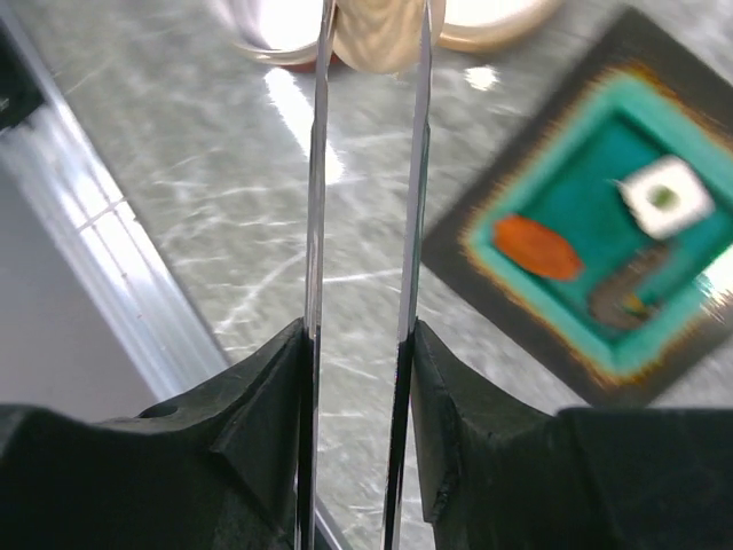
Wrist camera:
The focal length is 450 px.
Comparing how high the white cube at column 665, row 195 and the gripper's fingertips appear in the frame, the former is higher.
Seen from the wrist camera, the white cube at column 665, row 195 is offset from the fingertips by 188 mm to the right.
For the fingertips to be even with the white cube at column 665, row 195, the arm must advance 138 mm.
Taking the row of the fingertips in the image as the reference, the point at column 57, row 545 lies below it.
